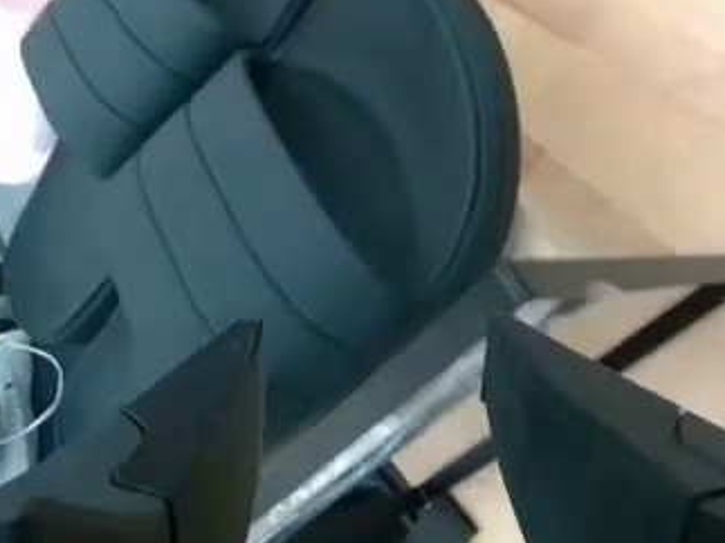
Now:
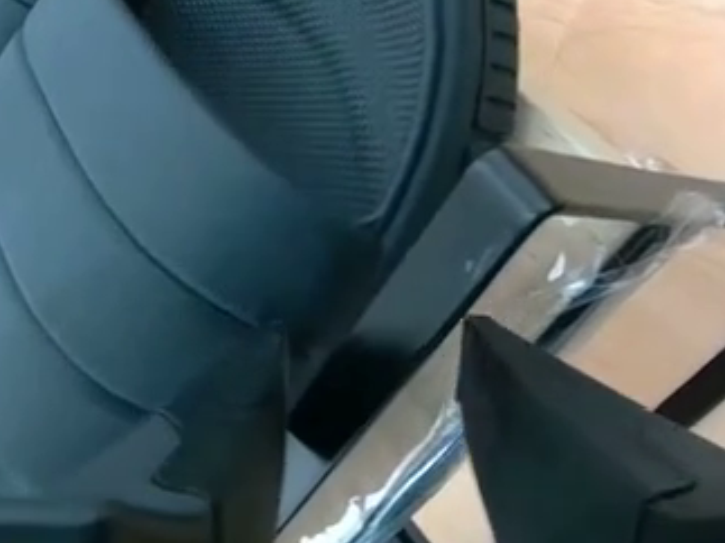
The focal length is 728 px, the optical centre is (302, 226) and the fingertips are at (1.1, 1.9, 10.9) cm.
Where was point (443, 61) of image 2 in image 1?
[478, 191]
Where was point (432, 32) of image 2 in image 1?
[473, 168]
